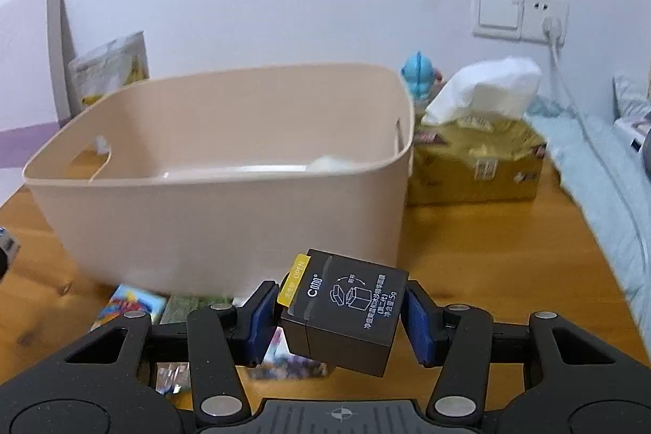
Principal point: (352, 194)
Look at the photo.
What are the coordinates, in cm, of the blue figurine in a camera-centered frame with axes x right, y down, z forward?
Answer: (11.3, -17.8, 55.6)
